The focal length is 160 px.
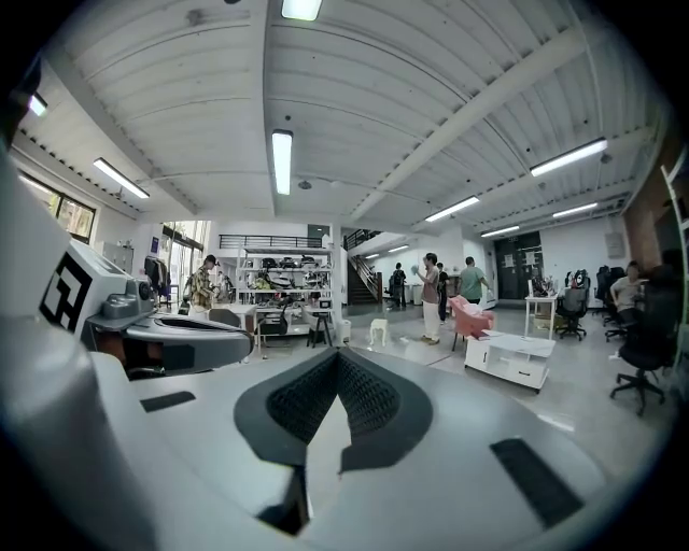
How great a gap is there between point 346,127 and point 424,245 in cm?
463.0

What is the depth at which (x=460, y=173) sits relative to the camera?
83.36 inches

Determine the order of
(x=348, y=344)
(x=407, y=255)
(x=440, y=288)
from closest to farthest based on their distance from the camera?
1. (x=348, y=344)
2. (x=440, y=288)
3. (x=407, y=255)

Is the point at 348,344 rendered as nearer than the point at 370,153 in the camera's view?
No

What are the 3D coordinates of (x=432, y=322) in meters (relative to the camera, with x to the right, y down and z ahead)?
(1.636, 0.957, 2.634)

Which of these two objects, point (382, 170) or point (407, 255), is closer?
point (382, 170)

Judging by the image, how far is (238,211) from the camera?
3.243m

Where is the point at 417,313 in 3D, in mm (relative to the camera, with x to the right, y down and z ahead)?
(2347, 1379, 4684)

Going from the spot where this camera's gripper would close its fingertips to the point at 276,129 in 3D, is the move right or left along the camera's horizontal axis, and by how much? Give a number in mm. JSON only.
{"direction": "left", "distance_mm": 606}

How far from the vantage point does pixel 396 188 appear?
2.823m

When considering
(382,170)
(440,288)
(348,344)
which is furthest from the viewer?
(440,288)

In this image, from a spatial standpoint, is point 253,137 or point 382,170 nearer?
point 253,137

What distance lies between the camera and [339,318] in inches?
137.68

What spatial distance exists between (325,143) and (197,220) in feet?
11.457

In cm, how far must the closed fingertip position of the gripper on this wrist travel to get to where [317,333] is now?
248.2

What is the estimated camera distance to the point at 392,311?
4573 mm

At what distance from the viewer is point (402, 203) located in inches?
133.14

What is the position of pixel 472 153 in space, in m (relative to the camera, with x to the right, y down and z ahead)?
(1.837, -1.636, 1.621)

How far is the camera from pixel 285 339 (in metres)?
3.039

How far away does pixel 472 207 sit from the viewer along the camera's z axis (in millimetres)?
3128

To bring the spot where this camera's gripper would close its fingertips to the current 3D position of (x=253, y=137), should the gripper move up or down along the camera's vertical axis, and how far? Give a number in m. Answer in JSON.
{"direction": "up", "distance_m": 1.637}

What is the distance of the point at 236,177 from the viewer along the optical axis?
86.32 inches

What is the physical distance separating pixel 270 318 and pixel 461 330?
3133 millimetres

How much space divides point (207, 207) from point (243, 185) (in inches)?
55.92

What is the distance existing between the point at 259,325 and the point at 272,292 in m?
0.796

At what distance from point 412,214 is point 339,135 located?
2.964 metres

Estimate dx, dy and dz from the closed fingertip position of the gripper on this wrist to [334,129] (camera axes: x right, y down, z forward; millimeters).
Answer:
(-78, -1678, 1437)
